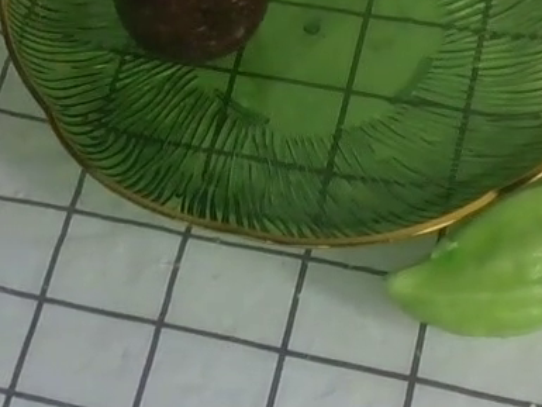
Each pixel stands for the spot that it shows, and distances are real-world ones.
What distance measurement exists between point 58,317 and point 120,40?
13.1 cm

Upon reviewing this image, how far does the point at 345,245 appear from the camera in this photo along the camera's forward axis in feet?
1.508

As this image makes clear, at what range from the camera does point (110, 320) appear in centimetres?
48.3

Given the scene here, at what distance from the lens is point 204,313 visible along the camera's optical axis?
483 millimetres

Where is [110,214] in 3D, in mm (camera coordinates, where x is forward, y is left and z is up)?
(506, 64, -4)

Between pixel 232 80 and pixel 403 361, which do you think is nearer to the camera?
pixel 403 361

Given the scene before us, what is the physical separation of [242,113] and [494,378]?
149 millimetres

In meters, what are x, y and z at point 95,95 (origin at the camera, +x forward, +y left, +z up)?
(0.531, 0.073, 0.045)

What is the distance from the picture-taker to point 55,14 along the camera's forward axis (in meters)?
0.538

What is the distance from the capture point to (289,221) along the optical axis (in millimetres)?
496

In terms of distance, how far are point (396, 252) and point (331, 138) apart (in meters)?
0.058

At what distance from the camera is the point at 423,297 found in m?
0.447

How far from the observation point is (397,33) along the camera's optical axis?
21.52 inches

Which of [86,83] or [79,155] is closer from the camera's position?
[79,155]

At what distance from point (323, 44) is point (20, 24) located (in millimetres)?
127

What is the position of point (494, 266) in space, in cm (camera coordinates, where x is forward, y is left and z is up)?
(44.3, -7.6, -2.2)

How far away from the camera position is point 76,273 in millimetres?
493

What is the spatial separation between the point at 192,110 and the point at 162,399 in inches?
5.02

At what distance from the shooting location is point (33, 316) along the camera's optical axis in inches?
19.06

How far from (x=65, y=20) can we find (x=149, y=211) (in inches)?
4.62
